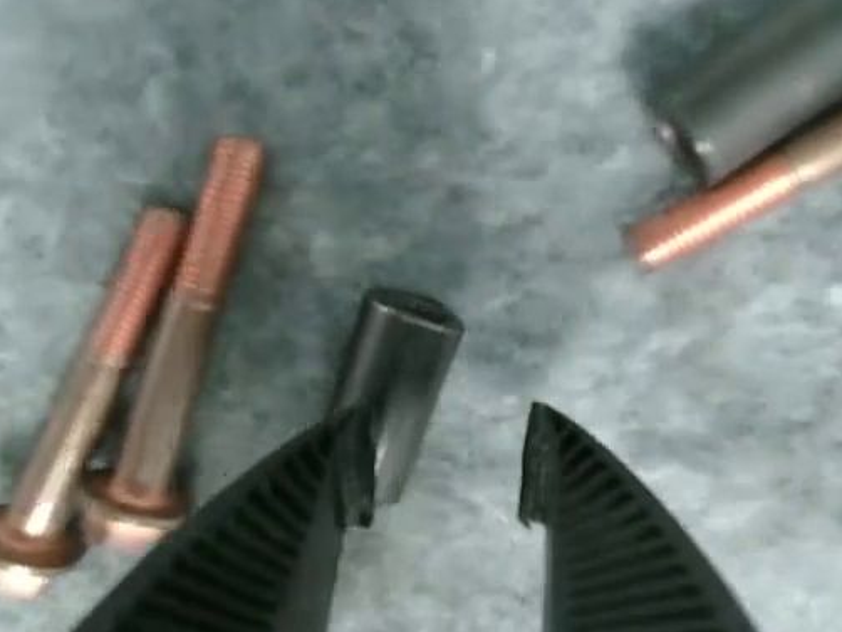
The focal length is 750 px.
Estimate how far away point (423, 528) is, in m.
0.136
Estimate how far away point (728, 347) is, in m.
0.127
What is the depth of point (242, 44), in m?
0.129
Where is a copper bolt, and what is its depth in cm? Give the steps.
Location: (136, 502)
Edges: (117, 545), (262, 166)
Span in pixels = √((262 - 117)² + (545 - 166)²) = 406 px
Actual span ≈ 6.9 cm
Distance from the camera = focal length × actual span / span in pixels = 750 × 6.9 / 406 = 12.7 cm
